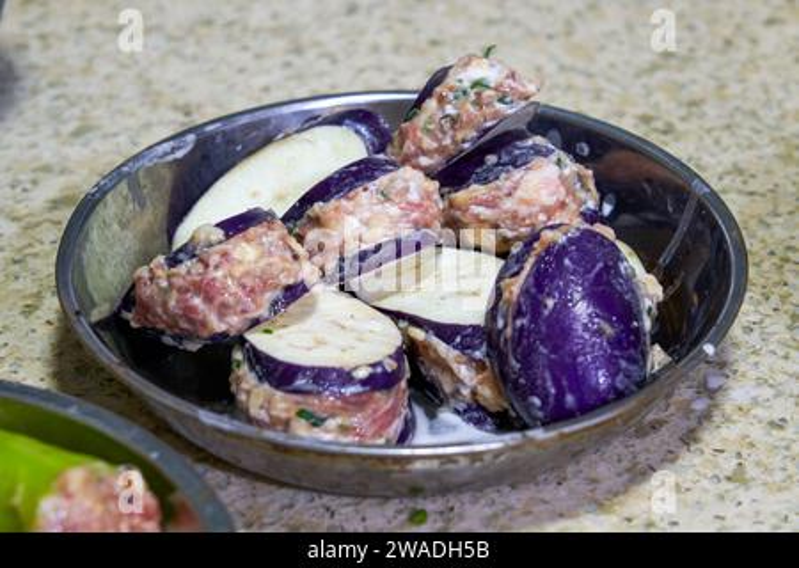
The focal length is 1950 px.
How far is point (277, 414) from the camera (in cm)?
55.9
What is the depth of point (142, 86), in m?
0.834
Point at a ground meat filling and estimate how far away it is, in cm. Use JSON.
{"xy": [221, 283], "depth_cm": 59.1}
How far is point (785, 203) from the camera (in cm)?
73.9
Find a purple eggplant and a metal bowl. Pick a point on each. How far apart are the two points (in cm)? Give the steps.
Purple eggplant: at (567, 323), depth: about 56.6 cm
Metal bowl: at (201, 380), depth: about 61.2 cm
Difference across the image: about 11.3 cm
Depth difference = 61.2 - 56.6 = 4.6 cm
Total distance = sqrt(difference across the image^2 + depth difference^2) = sqrt(11.3^2 + 4.6^2) = 12.2 cm
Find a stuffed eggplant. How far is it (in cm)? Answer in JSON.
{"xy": [288, 167], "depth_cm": 66.1}
